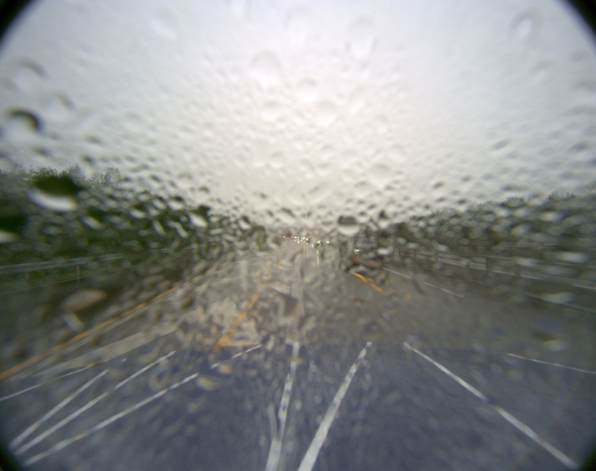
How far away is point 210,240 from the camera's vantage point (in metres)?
43.5

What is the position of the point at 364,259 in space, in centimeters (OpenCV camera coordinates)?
(328, 108, 1052)

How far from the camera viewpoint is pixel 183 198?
34.4 meters

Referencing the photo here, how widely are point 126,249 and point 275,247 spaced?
1693cm

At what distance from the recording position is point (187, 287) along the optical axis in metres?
7.32

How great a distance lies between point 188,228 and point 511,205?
5499 cm

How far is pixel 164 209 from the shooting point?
2527 centimetres

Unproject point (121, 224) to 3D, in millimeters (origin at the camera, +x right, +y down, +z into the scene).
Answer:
(-14327, -1116, 16926)

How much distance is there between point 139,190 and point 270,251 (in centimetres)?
1694

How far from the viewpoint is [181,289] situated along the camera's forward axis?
275 inches

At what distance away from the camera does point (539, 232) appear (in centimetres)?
3328

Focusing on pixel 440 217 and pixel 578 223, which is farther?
pixel 440 217

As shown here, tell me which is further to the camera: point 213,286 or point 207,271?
point 207,271

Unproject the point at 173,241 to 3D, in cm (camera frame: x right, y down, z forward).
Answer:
(-1563, 41, 2597)

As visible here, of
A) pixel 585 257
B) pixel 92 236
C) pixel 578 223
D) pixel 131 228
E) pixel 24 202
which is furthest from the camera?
pixel 578 223

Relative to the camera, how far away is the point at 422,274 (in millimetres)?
9289

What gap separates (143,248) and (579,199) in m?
55.6

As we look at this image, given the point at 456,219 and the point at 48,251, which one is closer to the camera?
the point at 48,251

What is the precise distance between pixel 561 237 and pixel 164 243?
53.8 metres

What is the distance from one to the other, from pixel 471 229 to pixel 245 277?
2149 inches

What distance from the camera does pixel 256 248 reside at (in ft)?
98.0

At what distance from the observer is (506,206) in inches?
1553

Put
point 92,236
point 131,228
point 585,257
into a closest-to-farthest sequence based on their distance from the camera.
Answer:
point 585,257
point 92,236
point 131,228
